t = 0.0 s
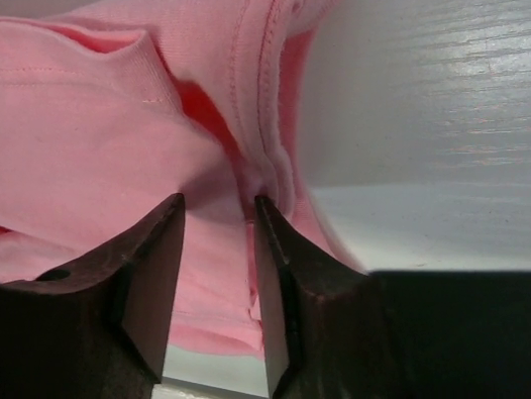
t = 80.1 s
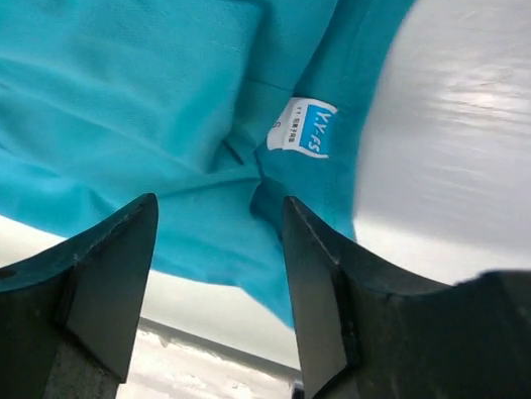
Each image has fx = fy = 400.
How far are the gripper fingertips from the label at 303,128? 0.050m, roughly.
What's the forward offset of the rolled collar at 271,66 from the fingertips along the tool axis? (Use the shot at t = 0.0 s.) Close to 0.008m.
